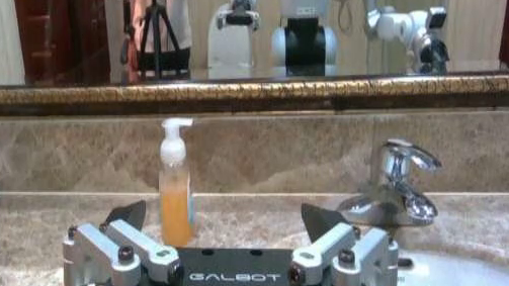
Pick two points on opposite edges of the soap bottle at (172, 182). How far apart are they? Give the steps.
Actual span ≈ 5.2 cm
Endpoints: (159, 182), (189, 182)
Apparent span = 189 - 159 = 30 px
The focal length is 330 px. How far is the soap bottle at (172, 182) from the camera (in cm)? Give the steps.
Distance from the camera = focal length · actual span / apparent span = 330 · 5.2 / 30 = 57.2 cm
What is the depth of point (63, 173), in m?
0.722
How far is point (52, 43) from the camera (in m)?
2.080
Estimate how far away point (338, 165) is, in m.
0.660
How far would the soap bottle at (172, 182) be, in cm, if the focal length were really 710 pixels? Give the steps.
Distance from the camera = focal length · actual span / apparent span = 710 · 5.2 / 30 = 123.1 cm
